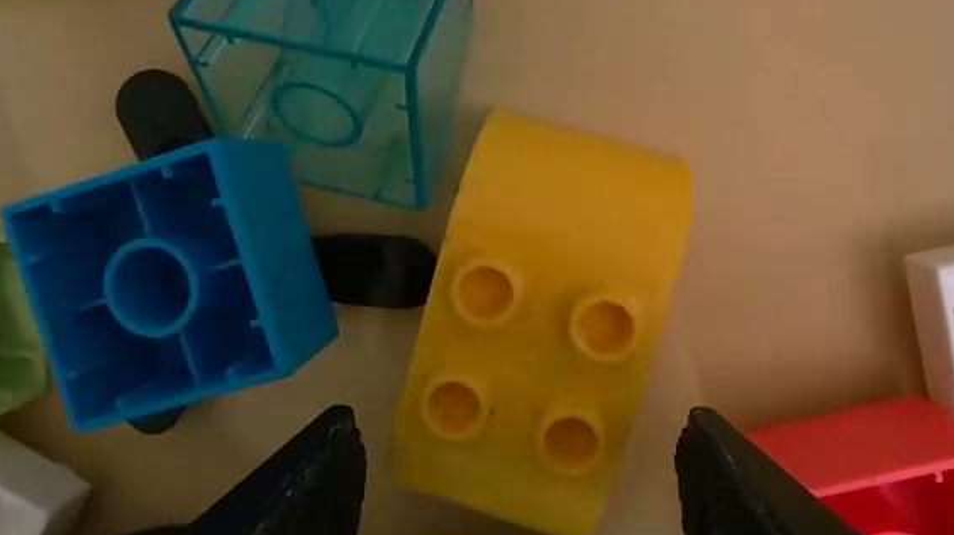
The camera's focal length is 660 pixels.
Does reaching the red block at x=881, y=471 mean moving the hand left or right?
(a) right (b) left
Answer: a
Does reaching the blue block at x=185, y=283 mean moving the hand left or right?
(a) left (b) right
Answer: a
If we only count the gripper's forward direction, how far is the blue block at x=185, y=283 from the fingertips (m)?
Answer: 0.008 m.
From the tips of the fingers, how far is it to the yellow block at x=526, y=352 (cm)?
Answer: 1.5 cm.
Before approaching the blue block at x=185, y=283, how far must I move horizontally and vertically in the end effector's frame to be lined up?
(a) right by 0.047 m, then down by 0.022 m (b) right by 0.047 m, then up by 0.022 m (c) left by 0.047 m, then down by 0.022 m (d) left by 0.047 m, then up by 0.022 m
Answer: d
